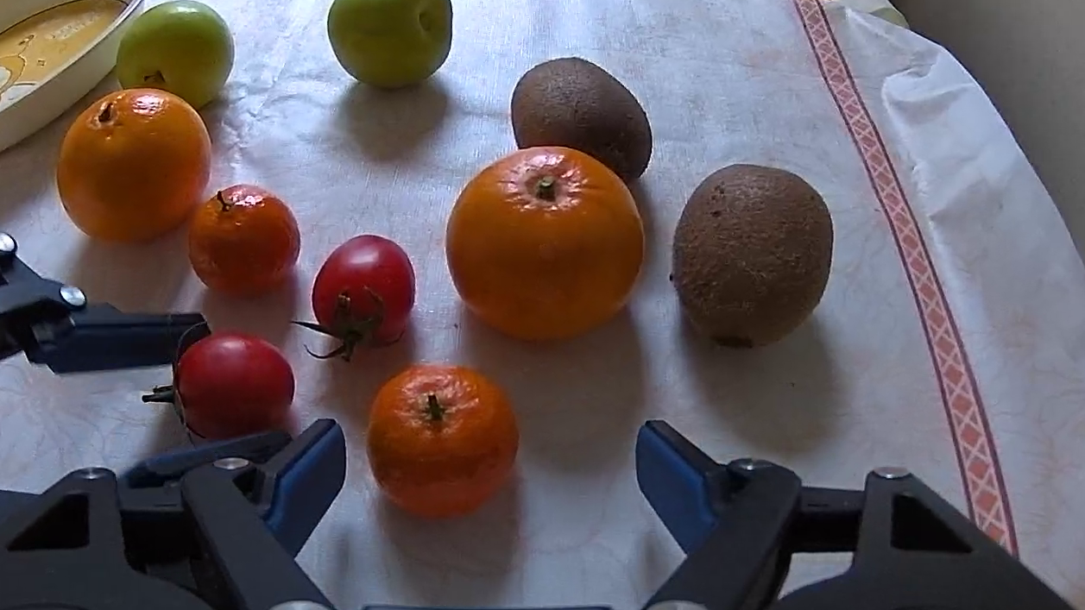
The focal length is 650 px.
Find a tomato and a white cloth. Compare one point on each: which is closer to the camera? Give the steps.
Tomato: at (363, 288), depth ≈ 18.0 cm
White cloth: at (737, 73), depth ≈ 28.7 cm
Comparison: 18.0 < 28.7
Closer: tomato
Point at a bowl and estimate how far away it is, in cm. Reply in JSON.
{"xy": [9, 66], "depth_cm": 30.4}
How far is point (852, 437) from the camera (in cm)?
17.3
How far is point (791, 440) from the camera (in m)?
0.173
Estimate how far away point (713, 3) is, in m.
0.330
